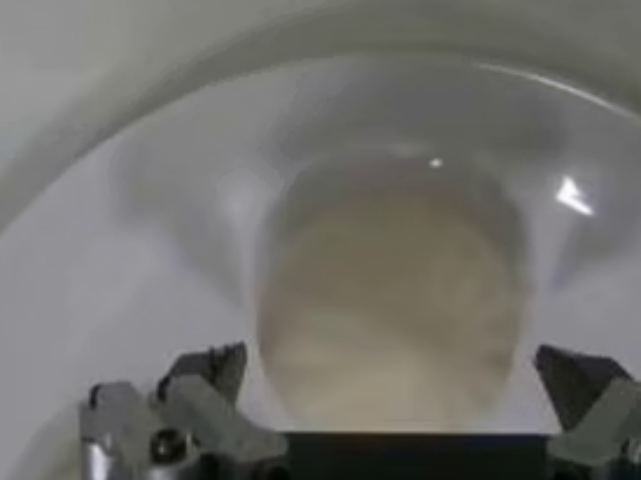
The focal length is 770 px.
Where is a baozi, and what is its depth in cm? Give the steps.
Location: (395, 304)
Endpoints: (262, 311), (520, 311)
Apparent span = 520 - 262 = 258 px
Real span: about 8.3 cm
Distance = focal length * real span / apparent span = 770 * 8.3 / 258 = 24.8 cm
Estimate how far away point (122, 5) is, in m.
0.251
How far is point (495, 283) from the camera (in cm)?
24.7
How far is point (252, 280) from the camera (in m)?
0.242
